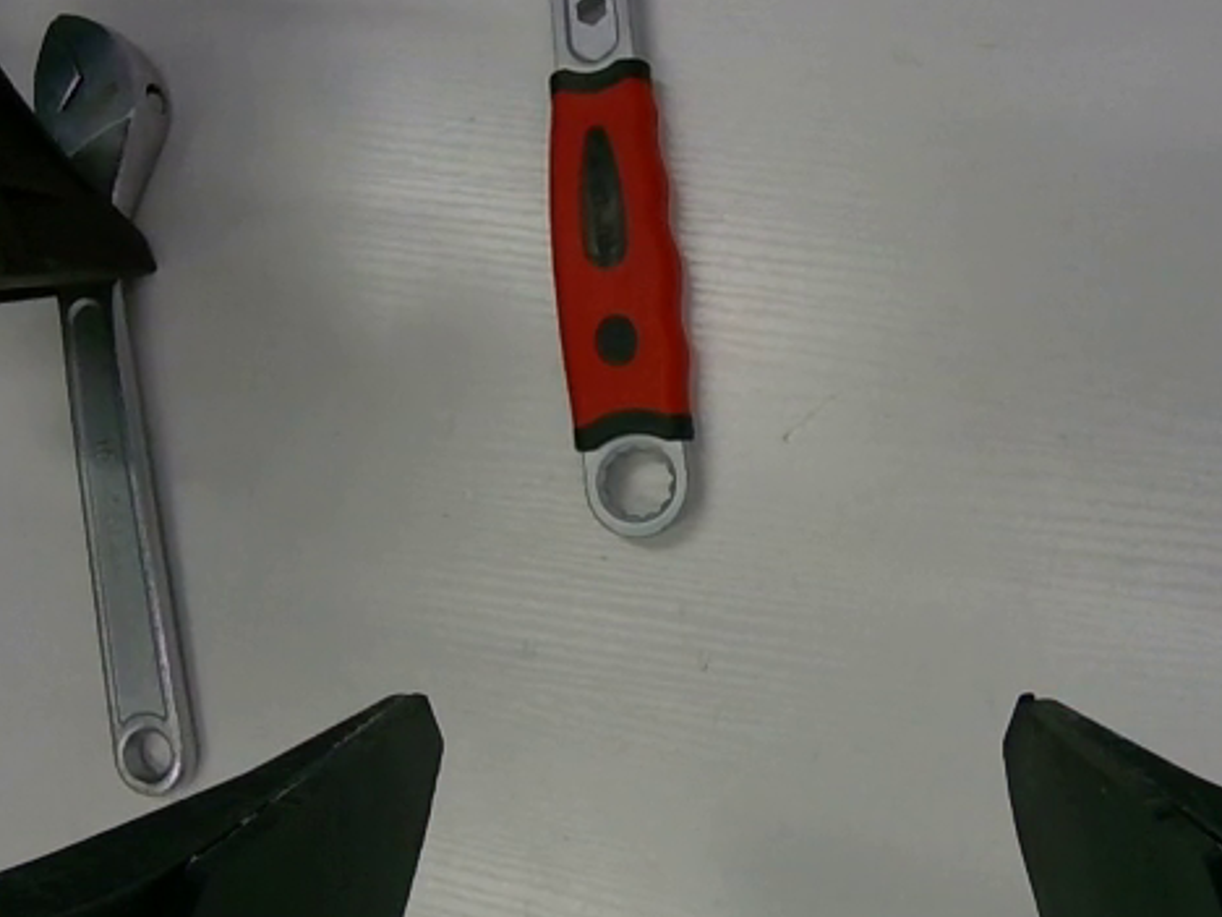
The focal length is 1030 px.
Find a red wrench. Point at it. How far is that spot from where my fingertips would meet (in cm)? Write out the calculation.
Where the fingertips would meet: pixel (714, 720), depth: about 14.9 cm
Red wrench: pixel (609, 241), depth: about 28.2 cm
Ahead = object depth - fingertip depth = 28.2 - 14.9 = 13.3 cm
Right of the fingertips: about -2.9 cm
Down from the fingertips: about -11.2 cm
Straight-line distance = sqrt(ahead^2 + right^2 + down^2) = sqrt(13.3^2 + (-2.9)^2 + (-11.2)^2) = 17.6 cm
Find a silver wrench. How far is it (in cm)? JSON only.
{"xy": [110, 479], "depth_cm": 32.0}
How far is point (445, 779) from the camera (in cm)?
30.9
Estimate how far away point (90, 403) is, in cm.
31.6
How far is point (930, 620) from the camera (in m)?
0.281
